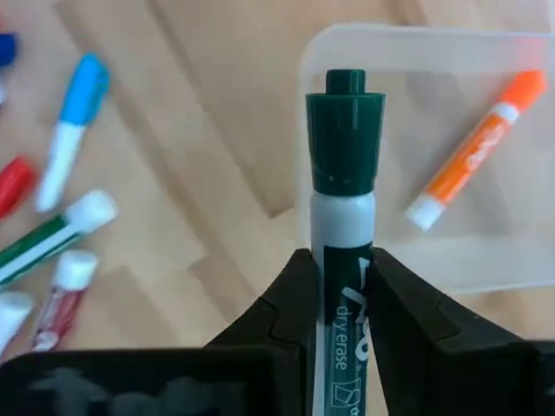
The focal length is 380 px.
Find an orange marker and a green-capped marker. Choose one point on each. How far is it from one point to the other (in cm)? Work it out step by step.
Orange marker: pixel (474, 150), depth ≈ 23.6 cm
Green-capped marker: pixel (345, 116), depth ≈ 8.2 cm
Difference across the image ≈ 9.6 cm
Depth difference = 23.6 − 8.2 = 15.4 cm
Total distance = √(difference across the image² + depth difference²) = √(9.6² + 15.4²) = 18.1 cm
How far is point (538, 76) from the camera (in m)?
0.243
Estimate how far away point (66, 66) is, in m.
0.196
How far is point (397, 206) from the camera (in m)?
0.246
